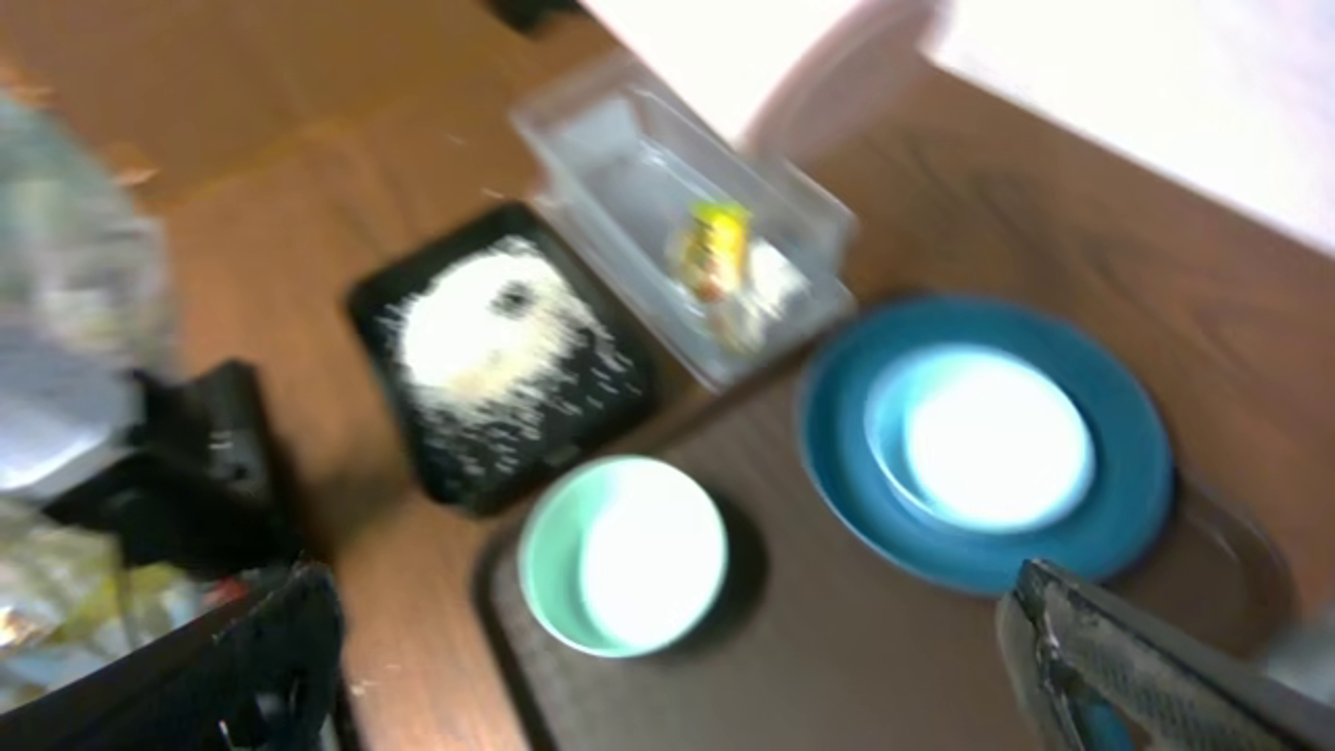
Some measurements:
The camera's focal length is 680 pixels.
Prompt: What distance is the black tray seen at [507, 472] from the camera at (cm)?
Response: 49.5

Prompt: How much is the width of the black tray seen at [507, 472] (cm)?
Response: 19.5

Prompt: Need depth of the plate seen at [1100, 539] from the camera. [cm]
Response: 36.5

